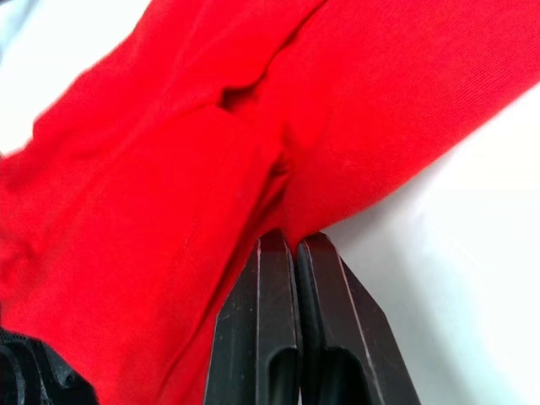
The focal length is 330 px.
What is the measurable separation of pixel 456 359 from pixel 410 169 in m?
0.054

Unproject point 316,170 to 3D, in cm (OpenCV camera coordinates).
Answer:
(1.2, -0.8, 8.9)

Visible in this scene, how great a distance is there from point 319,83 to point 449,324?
0.258ft

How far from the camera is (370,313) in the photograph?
2.48 inches

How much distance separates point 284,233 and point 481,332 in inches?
2.37

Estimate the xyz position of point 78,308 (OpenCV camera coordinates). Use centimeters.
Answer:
(-5.8, 3.3, 9.9)

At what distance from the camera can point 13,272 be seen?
0.133 metres

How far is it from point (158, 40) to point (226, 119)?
53mm

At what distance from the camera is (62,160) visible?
0.143 metres

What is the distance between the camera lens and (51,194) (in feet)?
0.465

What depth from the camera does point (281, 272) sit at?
2.70 inches

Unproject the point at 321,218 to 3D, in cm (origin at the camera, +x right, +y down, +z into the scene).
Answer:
(1.3, 0.4, 8.2)

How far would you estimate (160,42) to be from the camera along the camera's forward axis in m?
0.131

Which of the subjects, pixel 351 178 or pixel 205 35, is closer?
pixel 351 178

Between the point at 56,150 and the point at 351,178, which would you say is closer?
the point at 351,178

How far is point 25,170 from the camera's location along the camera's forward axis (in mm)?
150

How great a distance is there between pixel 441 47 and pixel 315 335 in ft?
0.250

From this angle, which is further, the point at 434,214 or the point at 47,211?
the point at 47,211

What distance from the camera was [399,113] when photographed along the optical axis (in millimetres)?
84

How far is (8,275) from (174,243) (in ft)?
0.285

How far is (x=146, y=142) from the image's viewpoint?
0.117 metres
